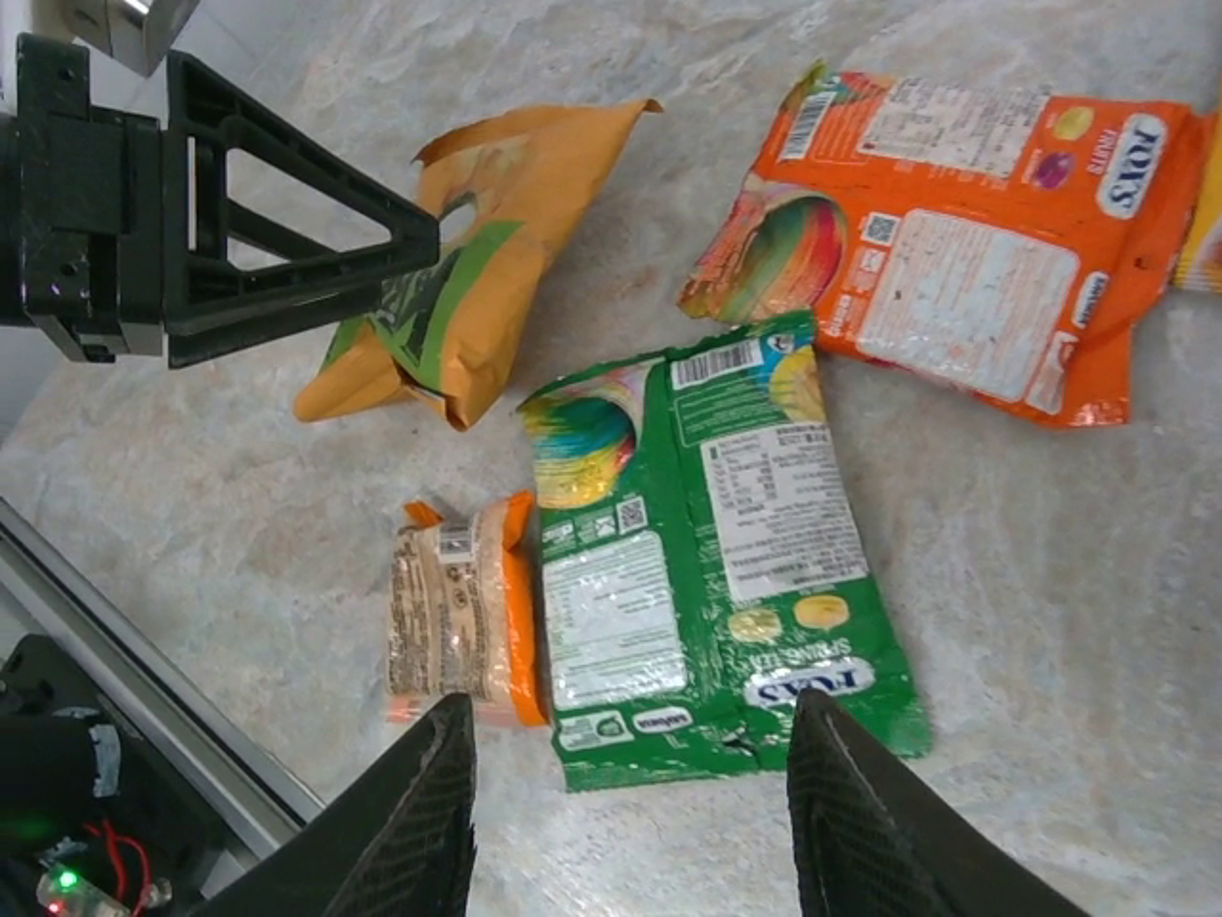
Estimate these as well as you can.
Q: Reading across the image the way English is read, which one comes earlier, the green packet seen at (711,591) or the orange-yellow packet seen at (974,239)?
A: the green packet
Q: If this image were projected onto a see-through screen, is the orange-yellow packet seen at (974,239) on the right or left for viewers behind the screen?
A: left
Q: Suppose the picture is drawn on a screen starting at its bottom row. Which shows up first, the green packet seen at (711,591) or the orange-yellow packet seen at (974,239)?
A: the green packet
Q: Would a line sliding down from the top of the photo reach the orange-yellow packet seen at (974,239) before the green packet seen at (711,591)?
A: yes
